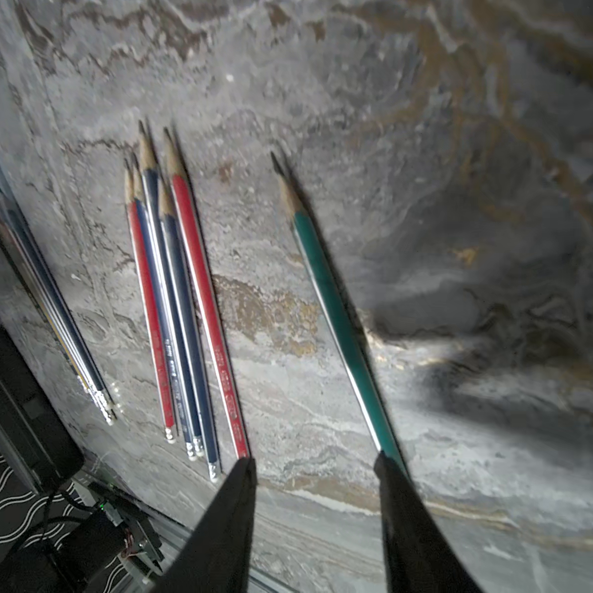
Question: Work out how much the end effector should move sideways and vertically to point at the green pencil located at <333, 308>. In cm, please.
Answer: 0.3 centimeters to the right / 3.4 centimeters up

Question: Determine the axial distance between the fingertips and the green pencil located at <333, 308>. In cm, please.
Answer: 3.2 centimeters

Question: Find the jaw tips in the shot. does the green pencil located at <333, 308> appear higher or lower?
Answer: higher

